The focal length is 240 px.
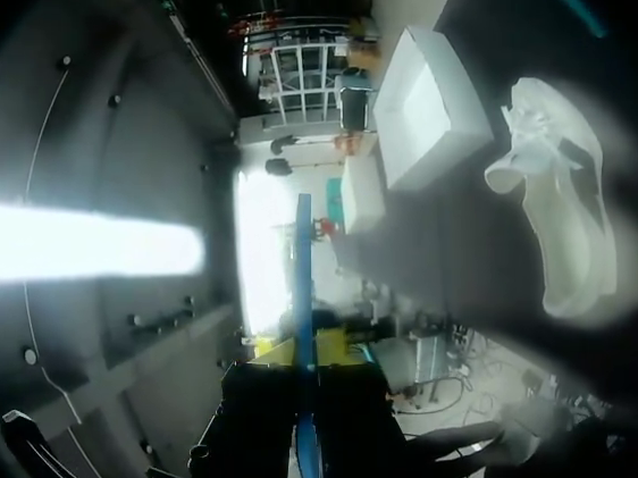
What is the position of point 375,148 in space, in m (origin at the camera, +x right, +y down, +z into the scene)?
(0.267, -0.429, 1.055)

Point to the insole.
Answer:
(305, 273)

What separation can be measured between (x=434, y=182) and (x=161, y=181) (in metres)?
3.443

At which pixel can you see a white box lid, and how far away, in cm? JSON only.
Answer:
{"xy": [429, 103], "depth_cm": 49.9}

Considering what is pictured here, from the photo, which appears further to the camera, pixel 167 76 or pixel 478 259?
pixel 167 76

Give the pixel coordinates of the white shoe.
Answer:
(560,204)

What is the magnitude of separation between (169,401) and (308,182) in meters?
4.369

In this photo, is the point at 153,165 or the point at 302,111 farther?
the point at 302,111

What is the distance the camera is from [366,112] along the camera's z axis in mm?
1495

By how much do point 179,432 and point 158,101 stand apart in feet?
15.671

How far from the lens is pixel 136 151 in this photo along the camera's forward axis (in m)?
2.214

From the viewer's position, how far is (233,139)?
458.3 centimetres

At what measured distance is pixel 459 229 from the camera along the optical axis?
481 mm

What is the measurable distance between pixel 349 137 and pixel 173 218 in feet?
11.205

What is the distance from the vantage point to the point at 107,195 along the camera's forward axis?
5.884ft

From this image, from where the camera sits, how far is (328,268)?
13.838 feet

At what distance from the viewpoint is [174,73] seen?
2448 mm

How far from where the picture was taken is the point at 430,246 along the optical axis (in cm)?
63.8

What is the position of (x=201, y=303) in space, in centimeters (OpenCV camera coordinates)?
(-204.9, 111.7, 372.2)

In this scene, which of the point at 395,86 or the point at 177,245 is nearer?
the point at 395,86
